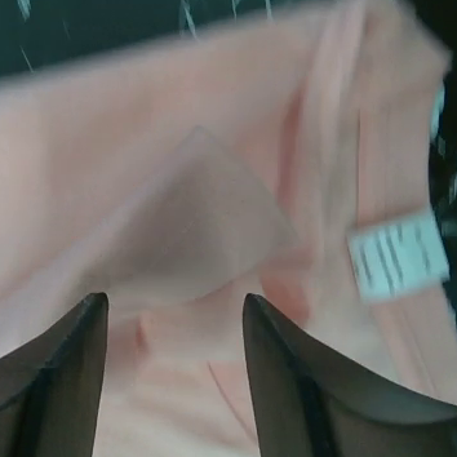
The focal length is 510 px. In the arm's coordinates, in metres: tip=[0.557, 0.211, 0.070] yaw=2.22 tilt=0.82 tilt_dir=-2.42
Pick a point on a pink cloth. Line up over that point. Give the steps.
Pink cloth: pixel (178, 177)
Where the gripper would land: (184, 287)
Error right in the image ≈ -0.001 m
Error up in the image ≈ 0.041 m
Image right, in the arm's axes = (cos(yaw), sin(yaw)) = (cos(2.22), sin(2.22)) = (-0.605, 0.797)
Image up, in the arm's axes = (-sin(yaw), cos(yaw)) = (-0.797, -0.605)
Move = error right × image right + error up × image up = -0.001 × (-0.605, 0.797) + 0.041 × (-0.797, -0.605) = (-0.032, -0.026) m
Target = tip + move = (0.557, 0.211) + (-0.032, -0.026) = (0.525, 0.185) m
Distance to move = √((-0.032)² + (-0.026)²) = 0.041 m
Lined up to begin with (within 0.02 m)? 0.041 ≥ 0.02, so no
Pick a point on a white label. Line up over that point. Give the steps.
White label: pixel (399, 256)
Where the gripper would land: (184, 287)
Error right in the image ≈ 0.081 m
Error up in the image ≈ 0.010 m
Image right, in the arm's axes = (cos(yaw), sin(yaw)) = (cos(2.22), sin(2.22)) = (-0.605, 0.797)
Image up, in the arm's axes = (-sin(yaw), cos(yaw)) = (-0.797, -0.605)
Move = error right × image right + error up × image up = 0.081 × (-0.605, 0.797) + 0.010 × (-0.797, -0.605) = (-0.057, 0.059) m
Target = tip + move = (0.557, 0.211) + (-0.057, 0.059) = (0.500, 0.270) m
Distance to move = √((-0.057)² + 0.059²) = 0.082 m
Lined up to begin with (within 0.02 m)? 0.082 ≥ 0.02, so no
